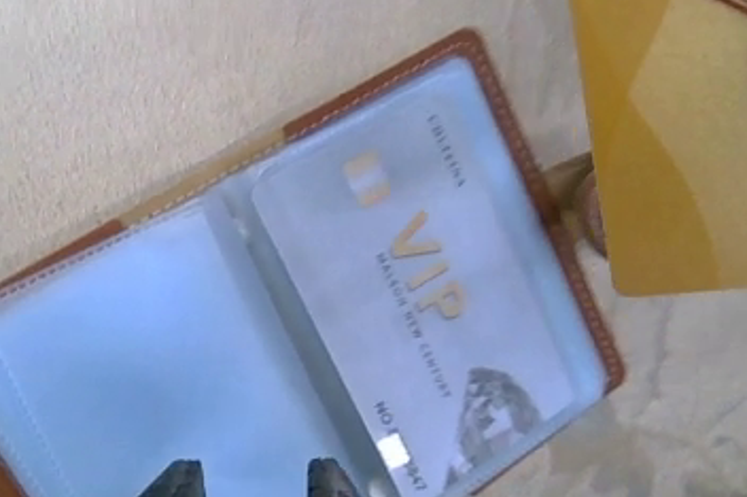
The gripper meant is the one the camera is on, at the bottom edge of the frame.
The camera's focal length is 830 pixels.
For alignment with the open brown leather card holder near [100, 374], would you move the gripper left or right?
Easy: left.
In 3D, how far are the fingertips from the gold plastic card near [735, 58]?
The gold plastic card near [735, 58] is 10.0cm away.
How far forward must the end effector still travel before its fingertips draw even with the open brown leather card holder near [100, 374]?
2.8cm forward.
